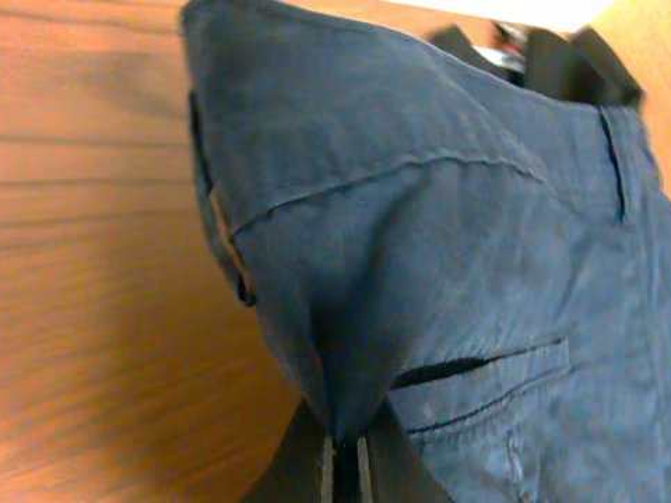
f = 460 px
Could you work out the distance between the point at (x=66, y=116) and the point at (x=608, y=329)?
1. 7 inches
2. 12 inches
2
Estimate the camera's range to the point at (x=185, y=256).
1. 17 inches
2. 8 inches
2
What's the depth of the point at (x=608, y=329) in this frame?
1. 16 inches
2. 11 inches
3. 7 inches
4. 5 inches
2
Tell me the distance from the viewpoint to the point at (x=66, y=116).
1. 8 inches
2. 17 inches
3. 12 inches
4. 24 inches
1
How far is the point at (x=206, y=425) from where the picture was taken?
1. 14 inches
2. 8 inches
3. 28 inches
2
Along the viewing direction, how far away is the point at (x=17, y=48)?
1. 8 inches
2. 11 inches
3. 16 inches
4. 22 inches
1
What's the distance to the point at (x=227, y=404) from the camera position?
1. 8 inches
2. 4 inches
1
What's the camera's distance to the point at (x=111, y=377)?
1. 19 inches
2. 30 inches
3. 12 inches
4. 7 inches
4
